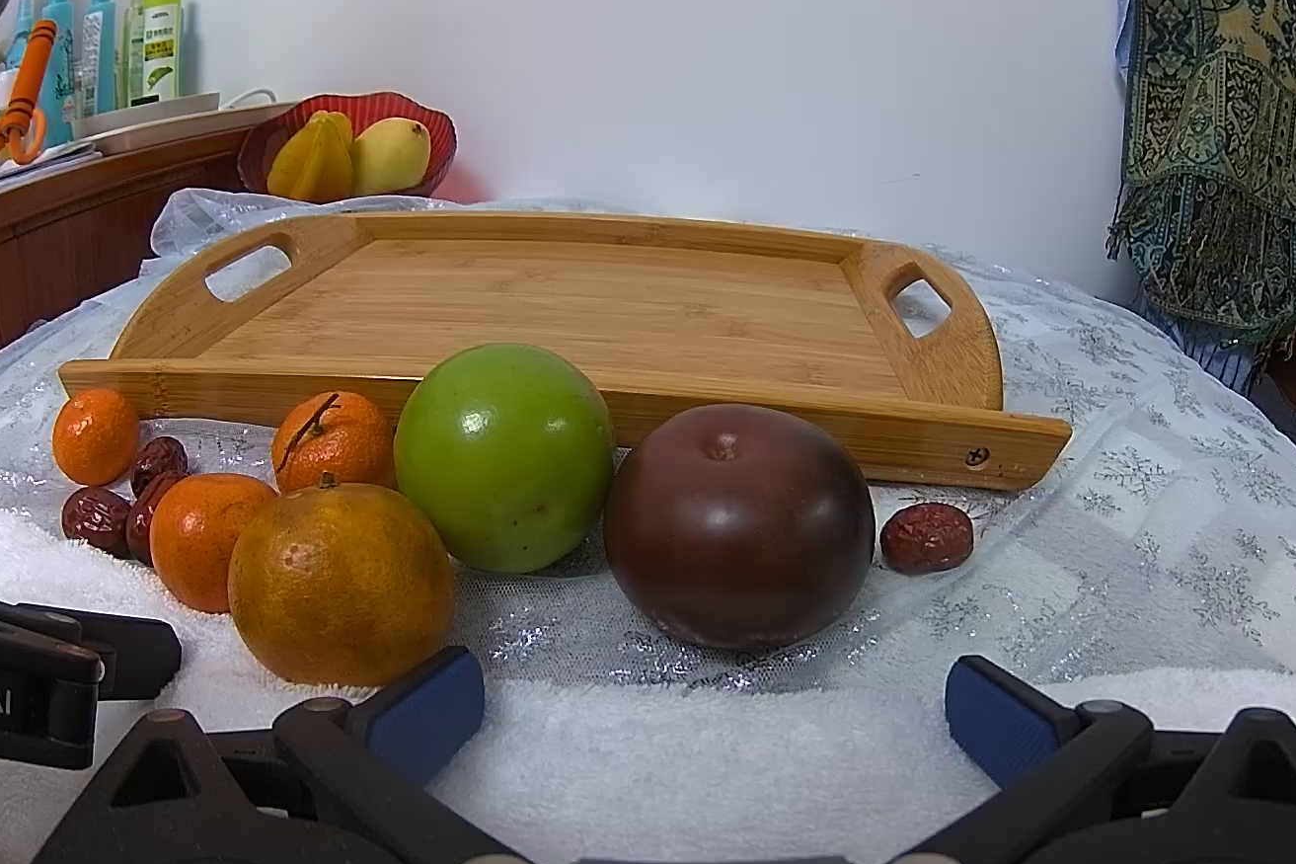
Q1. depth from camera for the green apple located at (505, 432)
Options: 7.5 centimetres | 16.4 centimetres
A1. 16.4 centimetres

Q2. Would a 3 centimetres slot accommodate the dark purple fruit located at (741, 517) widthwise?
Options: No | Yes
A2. No

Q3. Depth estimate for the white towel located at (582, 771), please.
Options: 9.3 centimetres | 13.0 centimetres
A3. 13.0 centimetres

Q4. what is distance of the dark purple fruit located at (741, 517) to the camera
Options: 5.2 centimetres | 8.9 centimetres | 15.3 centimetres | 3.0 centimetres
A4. 15.3 centimetres

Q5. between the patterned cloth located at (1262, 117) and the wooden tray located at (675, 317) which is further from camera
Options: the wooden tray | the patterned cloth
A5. the patterned cloth

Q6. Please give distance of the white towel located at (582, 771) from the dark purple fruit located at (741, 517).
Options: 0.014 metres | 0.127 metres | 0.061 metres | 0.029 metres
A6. 0.061 metres

